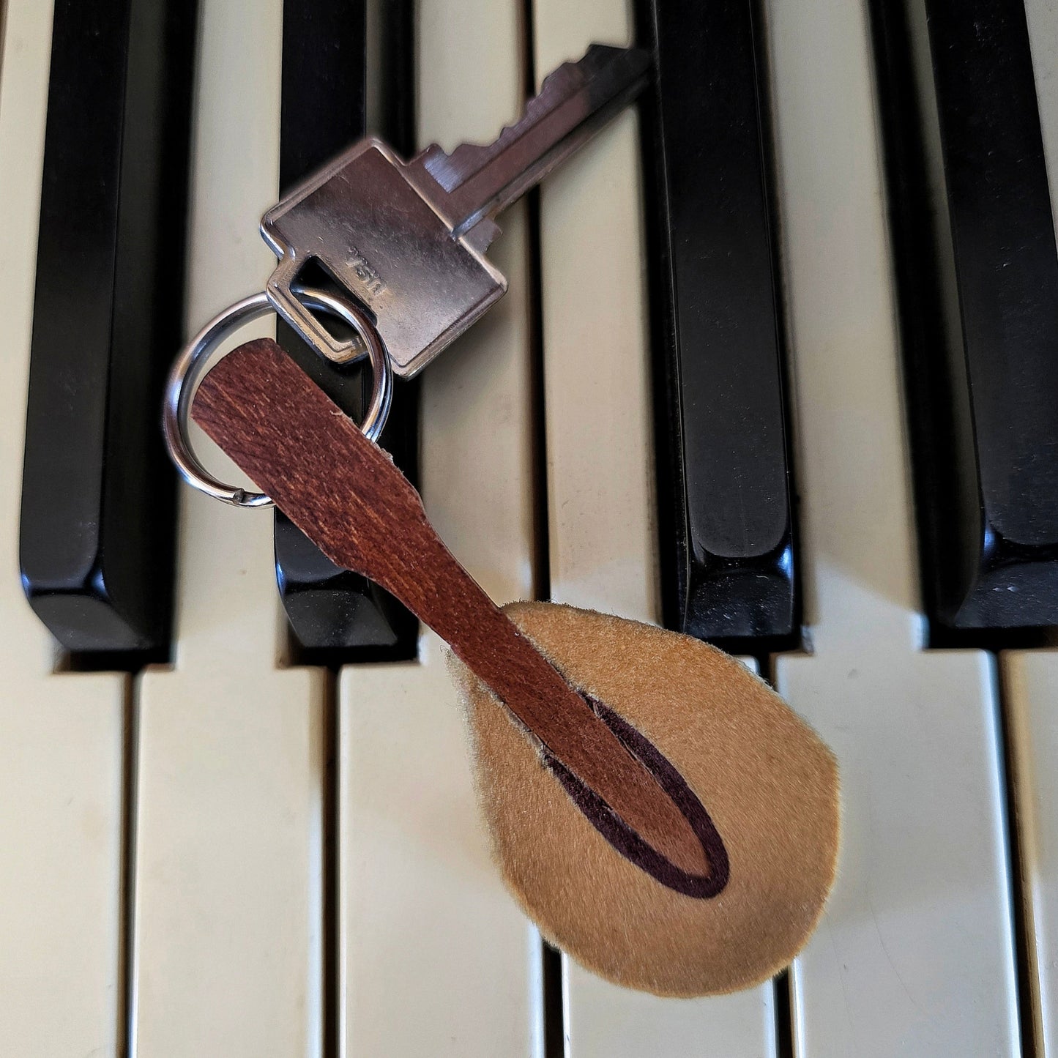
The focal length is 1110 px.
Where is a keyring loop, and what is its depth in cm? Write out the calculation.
Location: (221, 332)
Edges: (164, 433), (371, 325)
Size in pixels = √((371 - 164)² + (433 - 325)²) = 233 px
Actual size ≈ 2.5 cm
Depth = focal length × actual size / size in pixels = 1110 × 2.5 / 233 = 11.9 cm
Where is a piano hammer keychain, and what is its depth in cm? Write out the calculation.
Location: (551, 693)
Edges: (310, 179), (735, 985)
Size in pixels = √((735 - 310)² + (985 - 179)²) = 911 px
Actual size ≈ 9.3 cm
Depth = focal length × actual size / size in pixels = 1110 × 9.3 / 911 = 11.3 cm
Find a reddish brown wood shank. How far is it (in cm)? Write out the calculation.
Location: (449, 605)
Edges: (217, 364), (720, 889)
Size in pixels = √((720 - 217)² + (889 - 364)²) = 727 px
Actual size ≈ 7.2 cm
Depth = focal length × actual size / size in pixels = 1110 × 7.2 / 727 = 11.0 cm
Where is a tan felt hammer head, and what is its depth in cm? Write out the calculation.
Location: (718, 768)
Edges: (509, 606), (782, 965)
Size in pixels = √((782 - 509)² + (965 - 606)²) = 451 px
Actual size ≈ 4.6 cm
Depth = focal length × actual size / size in pixels = 1110 × 4.6 / 451 = 11.3 cm
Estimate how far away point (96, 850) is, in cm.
12.4
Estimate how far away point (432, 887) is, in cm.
12.1
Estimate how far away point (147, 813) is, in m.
0.124
